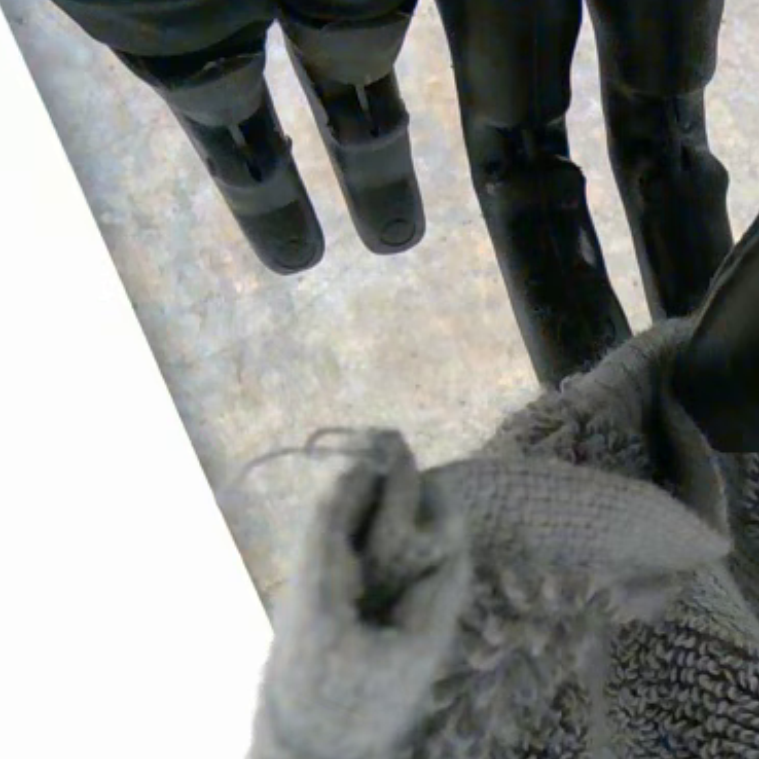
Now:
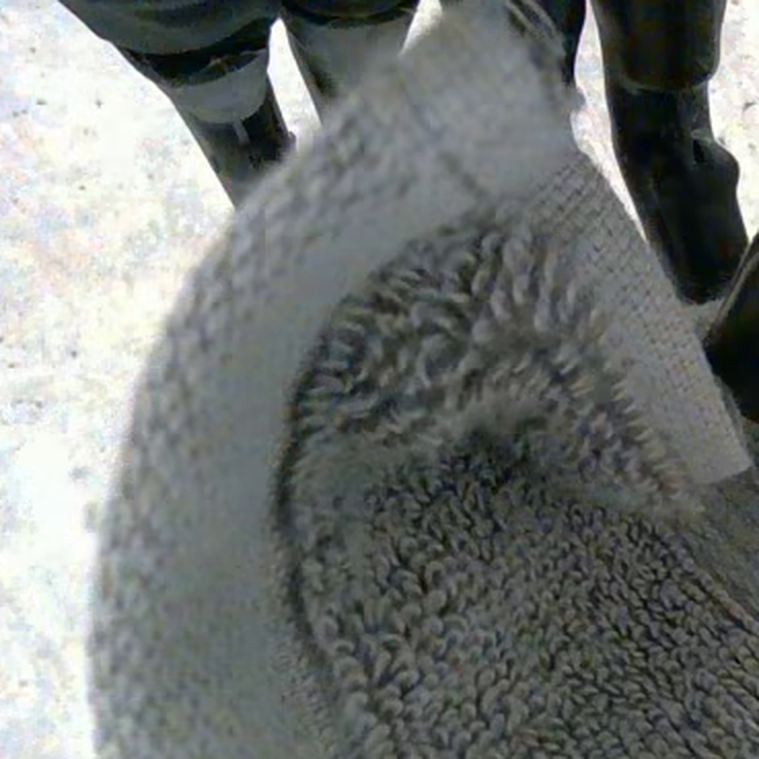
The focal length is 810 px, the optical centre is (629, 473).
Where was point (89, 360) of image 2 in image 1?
[471, 410]
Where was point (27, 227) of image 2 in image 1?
[453, 306]
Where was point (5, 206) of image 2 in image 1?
[442, 290]
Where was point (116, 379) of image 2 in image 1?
[486, 426]
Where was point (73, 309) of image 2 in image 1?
[469, 370]
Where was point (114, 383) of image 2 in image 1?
[484, 429]
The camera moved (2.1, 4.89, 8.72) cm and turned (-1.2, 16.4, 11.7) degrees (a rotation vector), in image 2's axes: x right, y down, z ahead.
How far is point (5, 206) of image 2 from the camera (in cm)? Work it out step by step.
In image 1: (442, 290)
Lens distortion: too large to triangulate
Estimated depth ~ 45.4 cm
